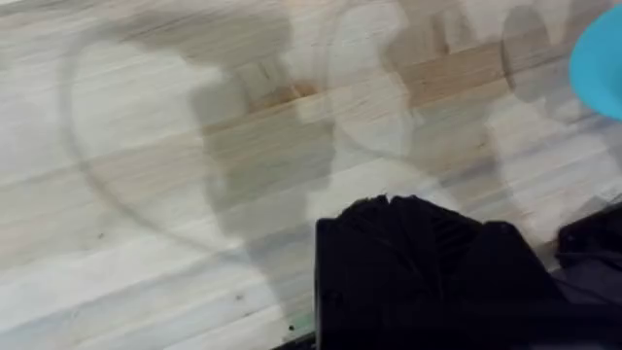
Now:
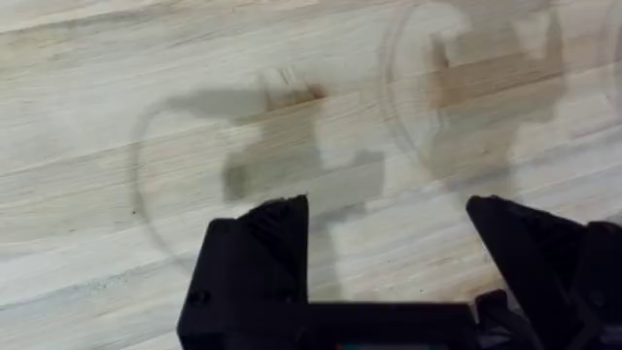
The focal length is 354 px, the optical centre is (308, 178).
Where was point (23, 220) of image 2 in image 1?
out of view
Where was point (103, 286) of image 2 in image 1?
[75, 315]
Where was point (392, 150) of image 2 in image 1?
[385, 149]
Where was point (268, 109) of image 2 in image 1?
[249, 110]
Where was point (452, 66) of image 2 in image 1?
[452, 52]
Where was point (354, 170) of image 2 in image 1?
[346, 172]
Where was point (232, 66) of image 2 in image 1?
[204, 62]
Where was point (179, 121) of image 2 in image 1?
[144, 130]
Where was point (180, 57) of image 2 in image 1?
[138, 53]
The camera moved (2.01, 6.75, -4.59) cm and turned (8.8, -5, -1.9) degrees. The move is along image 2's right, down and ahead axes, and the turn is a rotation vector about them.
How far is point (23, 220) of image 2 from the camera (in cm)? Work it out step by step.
Match in image 1: out of view, so can't triangulate
Depth by eye ≈ 38.6 cm
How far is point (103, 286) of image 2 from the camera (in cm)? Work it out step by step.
Match in image 1: (75, 315)
Lens distortion: small
Corrected for the turn = (75, 315) rotated by (-8.8, 5, 1.9) degrees = (97, 365)
Disparity in y = 365 - 286 = 79 px
Pixels from centre = 365 - 178 = 187 px
Depth = (focal length · move down - pixels from centre · move ahead) / disparity = (354 · 6.75 - 187 · (-4.59)) / 79 = (2389.5 - (-858.33)) / 79 = 3247.83 / 79 = 41.1 cm
